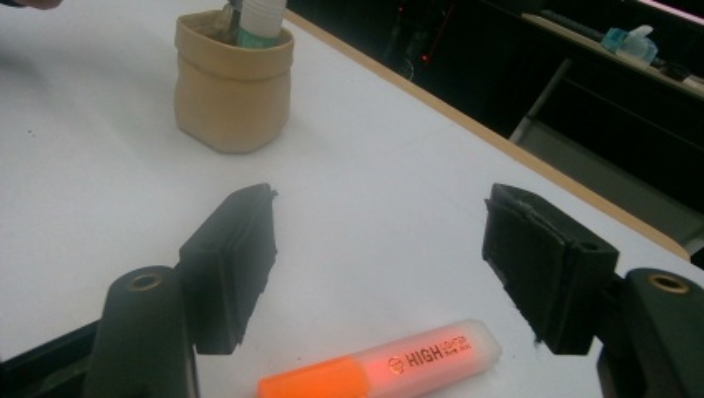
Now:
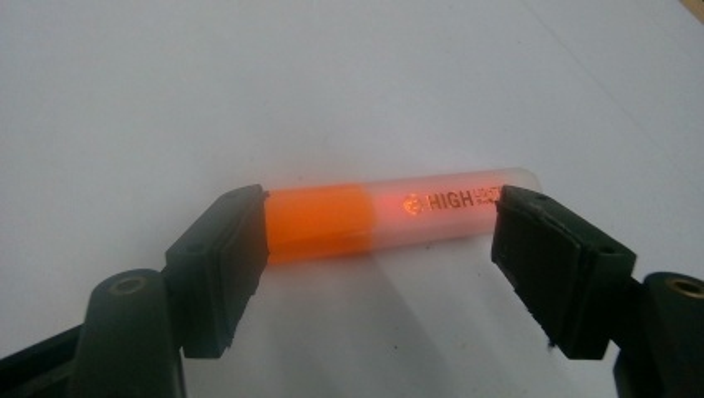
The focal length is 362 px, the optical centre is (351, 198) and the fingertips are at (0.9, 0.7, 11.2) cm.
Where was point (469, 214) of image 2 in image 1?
[441, 366]
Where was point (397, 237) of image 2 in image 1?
[390, 397]
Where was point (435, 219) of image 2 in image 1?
[416, 375]
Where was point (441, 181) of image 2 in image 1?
[412, 340]
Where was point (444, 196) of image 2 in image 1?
[418, 353]
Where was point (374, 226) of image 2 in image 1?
[369, 390]
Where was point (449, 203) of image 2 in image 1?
[423, 358]
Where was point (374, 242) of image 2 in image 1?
out of view
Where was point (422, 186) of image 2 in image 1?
[399, 348]
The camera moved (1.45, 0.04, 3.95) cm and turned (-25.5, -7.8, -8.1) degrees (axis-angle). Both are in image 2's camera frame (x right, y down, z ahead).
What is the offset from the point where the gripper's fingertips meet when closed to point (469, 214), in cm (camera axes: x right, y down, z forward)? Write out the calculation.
In image 1: (441, 366)
Lens distortion: small
Without the rotation = (441, 366) rotated by (25.5, 7.8, 8.1) degrees = (471, 211)
Disparity in y = 211 - 214 = -3 px, too small to triangulate
Depth ~ 13.4 cm
Right of the camera = (x - centre x) * depth / focal length = (469 - 351) * 13.4 / 362 = 4.4 cm
Down from the camera = (y - centre y) * depth / focal length = (214 - 198) * 13.4 / 362 = 0.6 cm
Offset = (right, down, depth) - fingertips = (4.4, 0.6, 13.4) - (0.9, 0.7, 11.2) = (3.5, -0.1, 2.2) cm
Between the fingers? no
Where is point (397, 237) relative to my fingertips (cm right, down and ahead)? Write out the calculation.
In image 1: (390, 397)
Lens distortion: small
Without the rotation = (390, 397) rotated by (25.5, 7.8, 8.1) degrees = (418, 227)
Disparity in x = 418 - 397 = 21 px
Pixels from centre = 418 - 351 = 67 px
Depth = (focal length * move right - pixels from centre * move ahead) / disparity = (362 * 1.45 - 67 * 3.95) / 21 = (524.9 - 264.65) / 21 = 260.25 / 21 = 12.4 cm
Right of the camera = (x - centre x) * depth / focal length = (397 - 351) * 12.4 / 362 = 1.6 cm
Down from the camera = (y - centre y) * depth / focal length = (237 - 198) * 12.4 / 362 = 1.3 cm
Offset = (right, down, depth) - fingertips = (1.6, 1.3, 12.4) - (0.9, 0.7, 11.2) = (0.7, 0.6, 1.2) cm
Between the fingers? maybe
